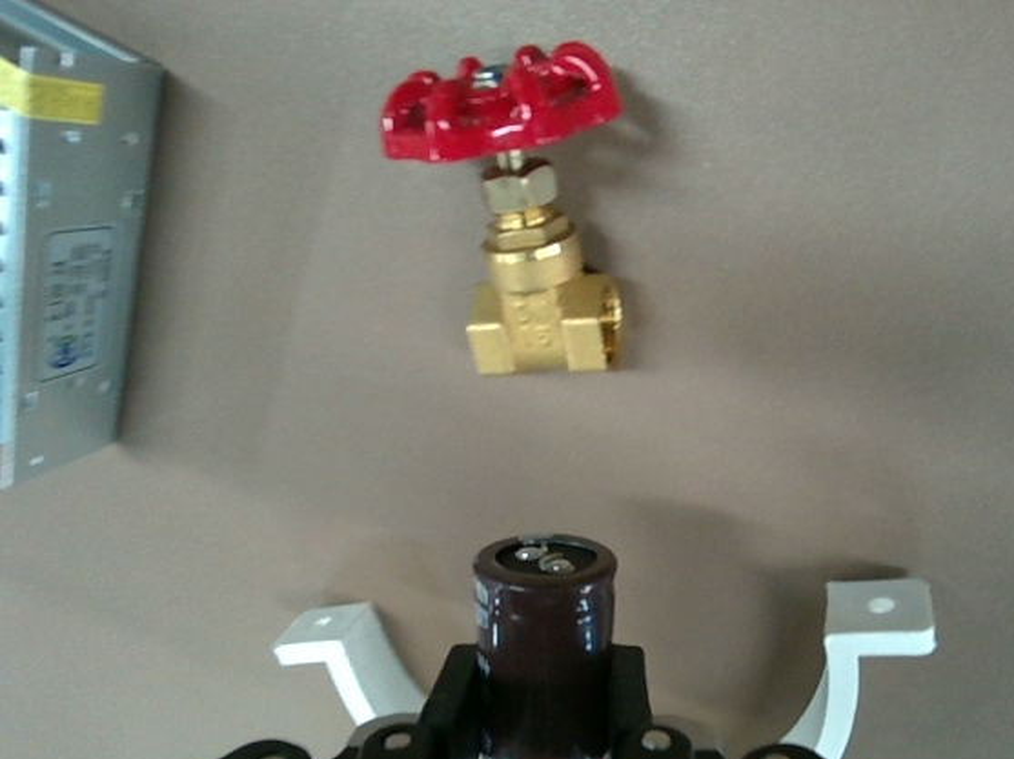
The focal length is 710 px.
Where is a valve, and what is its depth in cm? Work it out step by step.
Location: (548, 313)
Opposite edges: (499, 67), (510, 372)
Size in pixels = √((510 - 499)² + (372 - 67)²) = 305 px
True size ≈ 6.8 cm
Depth = focal length · true size / size in pixels = 710 · 6.8 / 305 = 15.8 cm
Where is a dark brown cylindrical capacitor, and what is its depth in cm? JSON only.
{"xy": [543, 586], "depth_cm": 13.8}
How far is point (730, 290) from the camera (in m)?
0.177
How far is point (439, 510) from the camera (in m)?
0.225
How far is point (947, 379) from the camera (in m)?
0.172
